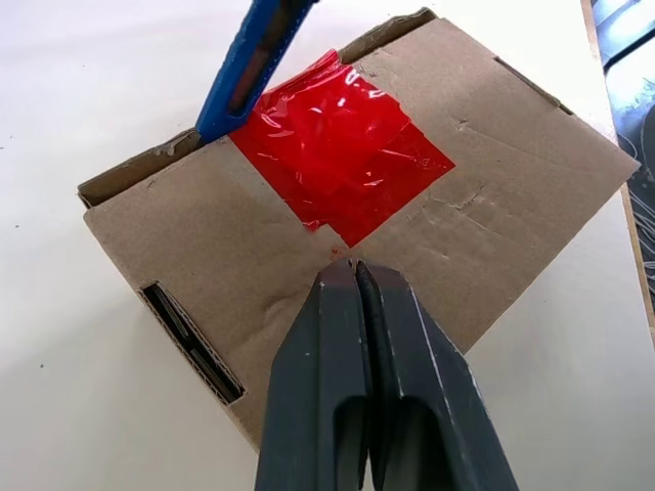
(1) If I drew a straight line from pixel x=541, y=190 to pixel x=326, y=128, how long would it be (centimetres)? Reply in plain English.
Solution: Going straight from pixel x=541, y=190 to pixel x=326, y=128 covers 6.8 centimeters.
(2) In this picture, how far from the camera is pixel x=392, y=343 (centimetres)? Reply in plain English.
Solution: Looking through the camera, pixel x=392, y=343 is about 6.4 centimeters away.
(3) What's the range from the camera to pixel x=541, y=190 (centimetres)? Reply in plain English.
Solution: From where the picture was taken, pixel x=541, y=190 is about 12.2 centimeters away.
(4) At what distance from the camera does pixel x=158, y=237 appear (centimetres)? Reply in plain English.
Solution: Relative to the camera, pixel x=158, y=237 sits at a depth of 10.2 centimeters.
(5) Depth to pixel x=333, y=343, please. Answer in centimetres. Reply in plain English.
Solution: Seen from the camera, pixel x=333, y=343 lies at a depth of 6.5 centimeters.
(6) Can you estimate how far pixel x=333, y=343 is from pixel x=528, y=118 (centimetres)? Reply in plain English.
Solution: distance from pixel x=528, y=118 to pixel x=333, y=343 is roughly 11.3 centimeters
